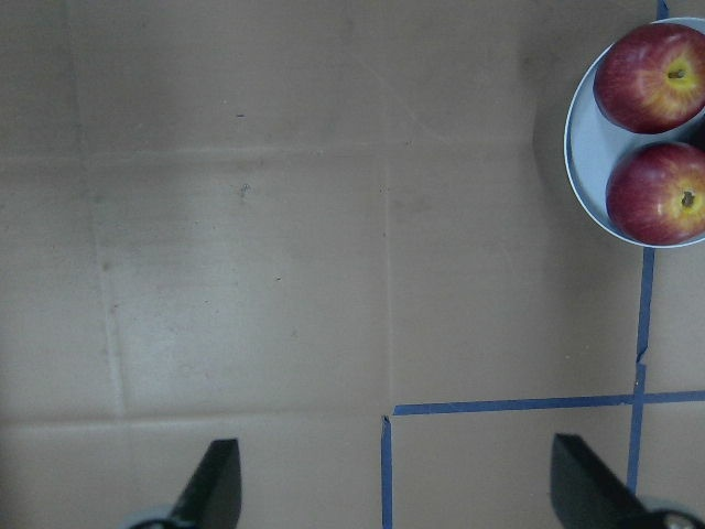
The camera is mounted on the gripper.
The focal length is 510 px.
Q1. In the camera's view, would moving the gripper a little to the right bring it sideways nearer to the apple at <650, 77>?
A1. Yes.

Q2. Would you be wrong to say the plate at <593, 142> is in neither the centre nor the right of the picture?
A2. Yes.

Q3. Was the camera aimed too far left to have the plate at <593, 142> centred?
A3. Yes.

